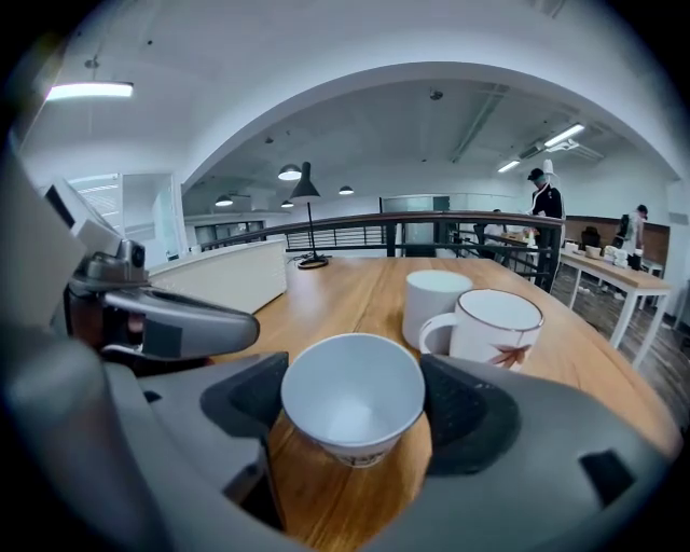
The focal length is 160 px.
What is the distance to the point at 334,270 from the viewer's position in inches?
24.71

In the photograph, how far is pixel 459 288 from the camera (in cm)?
15.5

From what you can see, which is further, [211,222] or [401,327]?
[211,222]

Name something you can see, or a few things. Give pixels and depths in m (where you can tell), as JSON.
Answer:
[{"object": "plain white cup", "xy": [437, 300], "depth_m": 0.156}, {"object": "white perforated basket", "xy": [228, 275], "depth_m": 0.241}, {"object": "small white cup", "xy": [353, 404]}]

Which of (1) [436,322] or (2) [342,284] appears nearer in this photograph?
(1) [436,322]

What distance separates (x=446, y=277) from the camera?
0.189 m

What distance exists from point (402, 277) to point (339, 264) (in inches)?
12.59

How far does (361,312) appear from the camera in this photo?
1.010 feet

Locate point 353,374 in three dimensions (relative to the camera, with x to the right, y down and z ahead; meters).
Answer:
(0.000, 0.064, 0.094)

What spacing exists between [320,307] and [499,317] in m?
0.302

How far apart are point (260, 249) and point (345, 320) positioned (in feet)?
0.760

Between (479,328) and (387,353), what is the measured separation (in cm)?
7.4

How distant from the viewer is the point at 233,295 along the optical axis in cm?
25.5

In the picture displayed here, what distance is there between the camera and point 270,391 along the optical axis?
6.5cm

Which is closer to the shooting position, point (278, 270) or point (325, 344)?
point (325, 344)

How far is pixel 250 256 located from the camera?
29.1cm

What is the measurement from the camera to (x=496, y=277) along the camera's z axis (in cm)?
40.6

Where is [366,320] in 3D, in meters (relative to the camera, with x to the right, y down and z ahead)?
(0.022, 0.080, 0.277)
